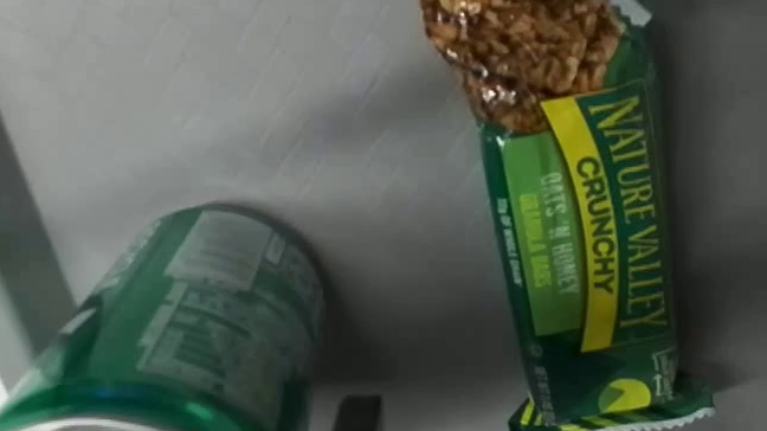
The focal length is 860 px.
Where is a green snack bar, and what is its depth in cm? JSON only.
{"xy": [533, 15], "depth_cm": 19.9}
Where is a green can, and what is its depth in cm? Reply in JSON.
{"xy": [148, 422], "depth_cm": 13.8}
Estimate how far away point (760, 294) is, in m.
0.244
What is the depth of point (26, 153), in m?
0.221
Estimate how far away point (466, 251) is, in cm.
23.6
